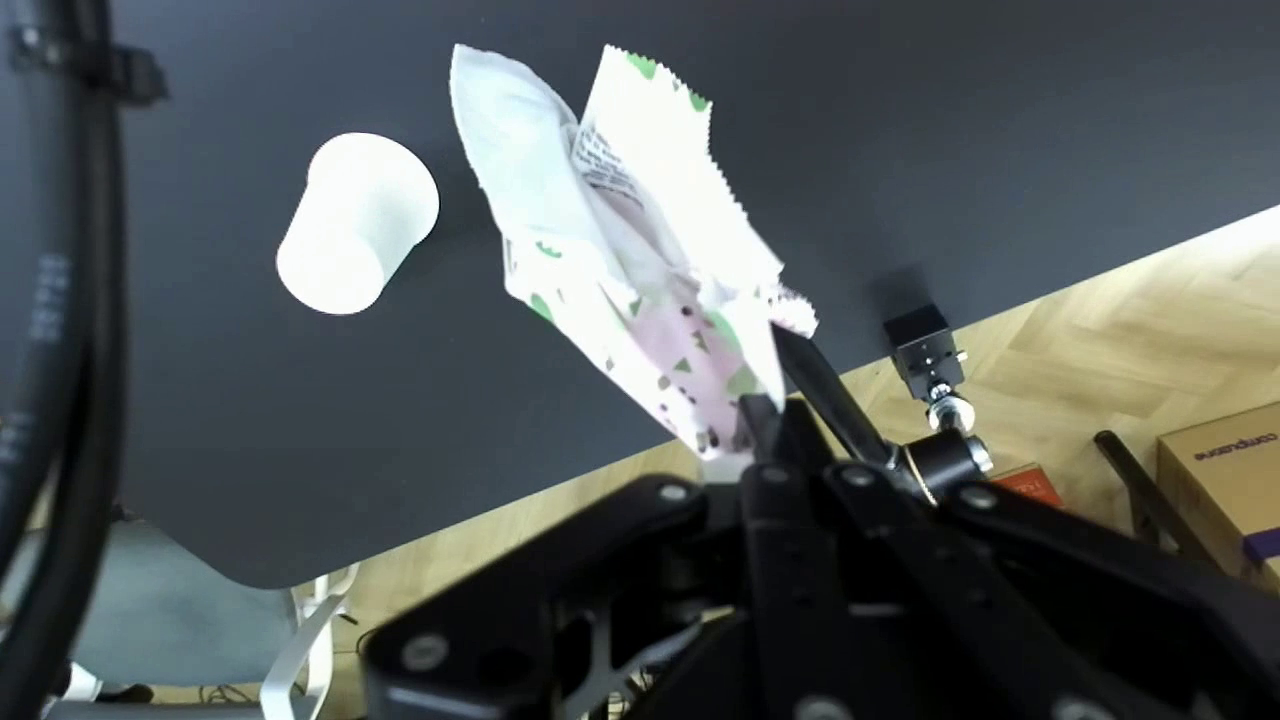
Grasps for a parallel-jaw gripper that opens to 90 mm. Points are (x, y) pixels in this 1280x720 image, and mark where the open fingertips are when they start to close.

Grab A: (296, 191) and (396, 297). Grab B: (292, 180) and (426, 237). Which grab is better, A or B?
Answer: A

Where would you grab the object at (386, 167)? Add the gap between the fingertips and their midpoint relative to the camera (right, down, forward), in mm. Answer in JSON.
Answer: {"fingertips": [[278, 210], [406, 280]], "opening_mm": 83, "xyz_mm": [-188, -74, 460]}

